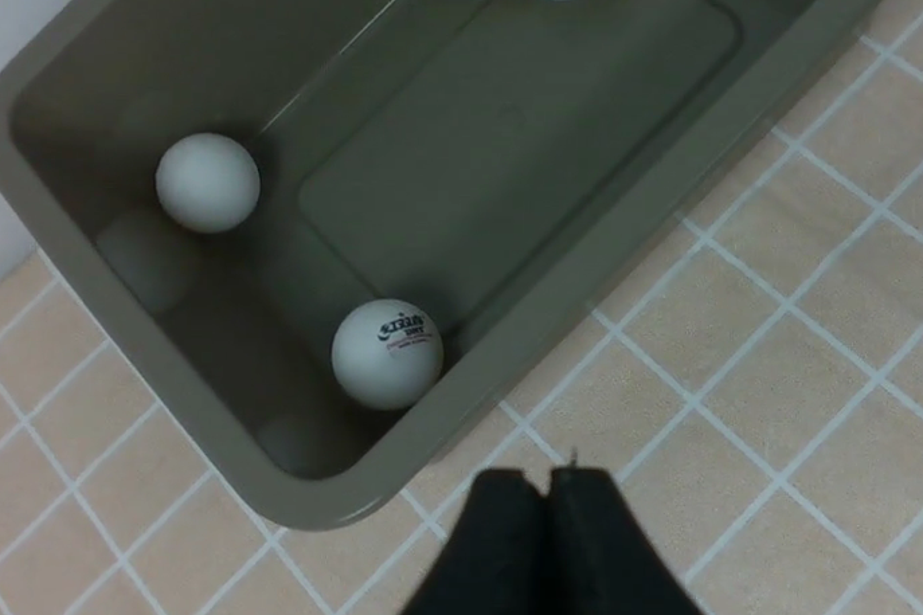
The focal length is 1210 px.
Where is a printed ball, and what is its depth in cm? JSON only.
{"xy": [384, 355], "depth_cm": 41.5}
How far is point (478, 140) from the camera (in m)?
0.480
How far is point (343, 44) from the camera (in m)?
0.516
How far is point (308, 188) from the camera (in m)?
0.493
